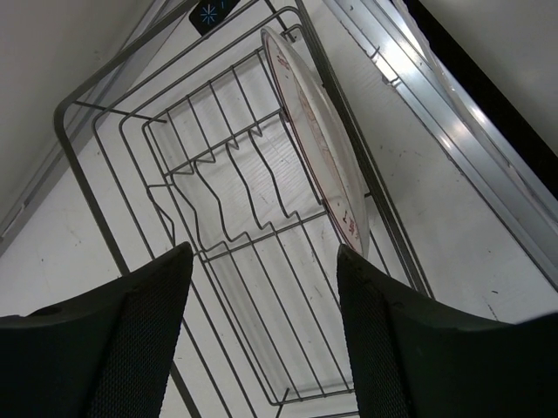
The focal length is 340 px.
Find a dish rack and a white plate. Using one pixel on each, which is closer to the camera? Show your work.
Dish rack: at (202, 169), depth ≈ 39.9 cm
White plate: at (330, 157), depth ≈ 17.7 cm
Comparison: 17.7 < 39.9
Answer: white plate
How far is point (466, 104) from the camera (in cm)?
30.2
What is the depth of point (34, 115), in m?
0.40
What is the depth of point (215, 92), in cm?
37.5
